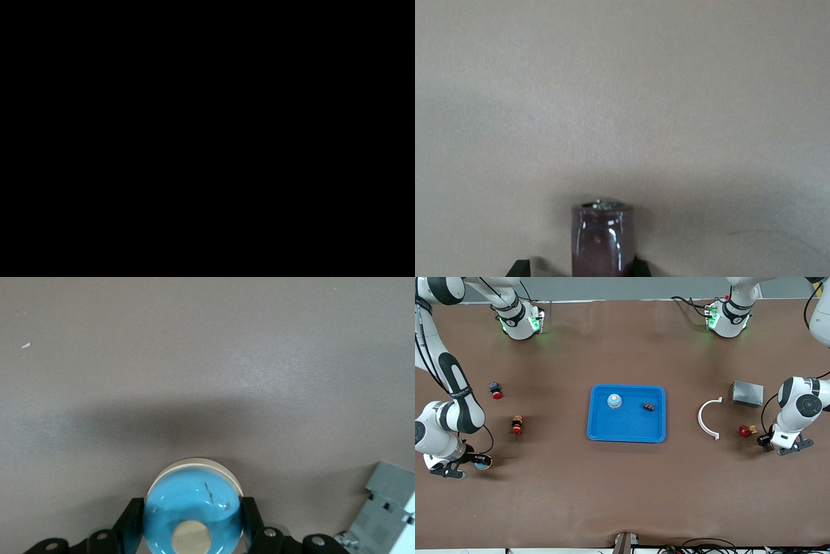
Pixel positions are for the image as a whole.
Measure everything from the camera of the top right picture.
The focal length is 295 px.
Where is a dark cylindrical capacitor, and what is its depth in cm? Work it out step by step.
Pixel: (602, 273)
Endpoints: (572, 272), (633, 272)
Size in the image = 633 - 572 = 61 px
Real size ≈ 2.9 cm
Distance from the camera = focal length · real size / size in the image = 295 · 2.9 / 61 = 14.0 cm
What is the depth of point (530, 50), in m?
0.160
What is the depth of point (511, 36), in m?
0.161
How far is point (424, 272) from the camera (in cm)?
17.4
